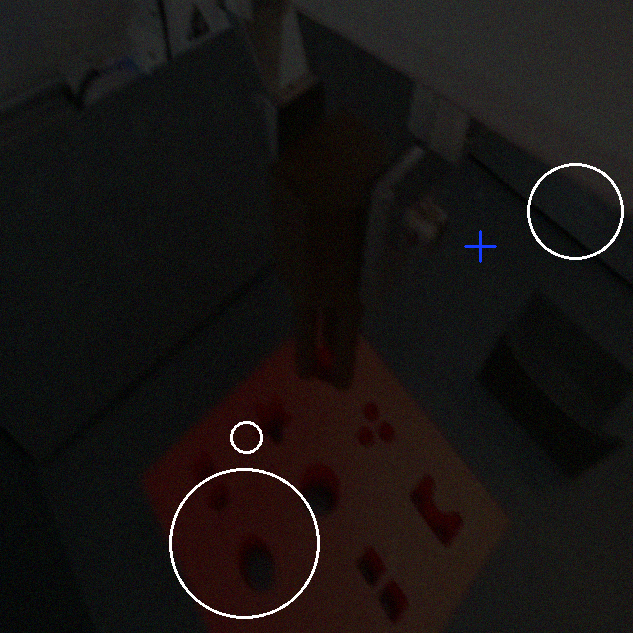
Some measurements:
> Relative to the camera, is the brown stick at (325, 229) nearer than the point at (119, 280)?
yes
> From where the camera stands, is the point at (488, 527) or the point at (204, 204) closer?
the point at (488, 527)
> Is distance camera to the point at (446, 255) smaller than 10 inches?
no
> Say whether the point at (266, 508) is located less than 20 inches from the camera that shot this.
yes
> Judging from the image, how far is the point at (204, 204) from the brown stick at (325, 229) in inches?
approximately 13.8 inches
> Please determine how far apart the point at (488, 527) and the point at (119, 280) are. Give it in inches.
approximately 15.8 inches
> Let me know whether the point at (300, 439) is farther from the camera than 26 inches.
no
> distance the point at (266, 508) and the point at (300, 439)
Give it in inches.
approximately 2.2 inches
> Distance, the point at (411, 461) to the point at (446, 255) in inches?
approximately 9.8 inches
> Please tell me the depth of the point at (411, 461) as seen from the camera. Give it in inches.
approximately 13.8 inches
